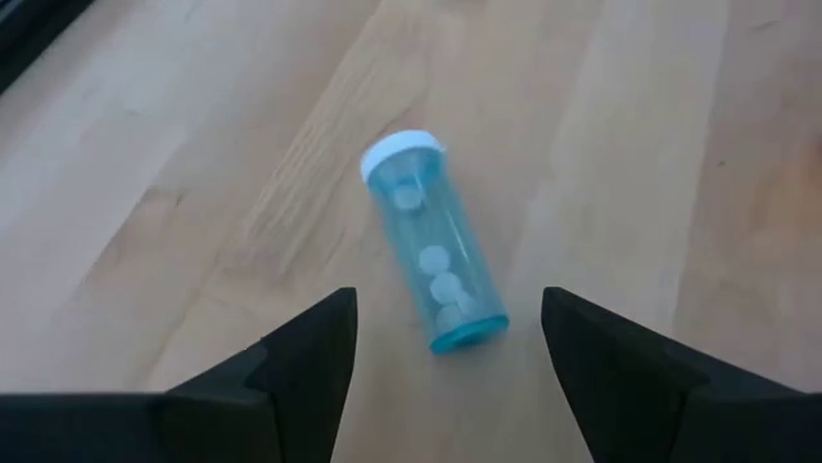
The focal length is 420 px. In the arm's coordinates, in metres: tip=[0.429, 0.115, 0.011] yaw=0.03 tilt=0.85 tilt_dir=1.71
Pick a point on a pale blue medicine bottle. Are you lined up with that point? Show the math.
Pale blue medicine bottle: at (434, 272)
Spot straight below the gripper: (453, 308)
Gap right in the picture ≈ -0.004 m
Gap up in the picture ≈ 0.010 m
Picture right, in the arm's axes = (cos(yaw), sin(yaw)) = (cos(0.03), sin(0.03)) = (1.000, 0.030)
Picture up, in the arm's axes = (-sin(yaw), cos(yaw)) = (-0.030, 1.000)
Move = gap right × picture right + gap up × picture up = -0.004 × (1.000, 0.030) + 0.010 × (-0.030, 1.000) = (-0.004, 0.010) m
New position = tip + move = (0.429, 0.115) + (-0.004, 0.010) = (0.425, 0.125) m
Distance to move = √((-0.004)² + 0.010²) = 0.011 m
Lined up (within 0.02 m)? 0.011 < 0.02, so yes
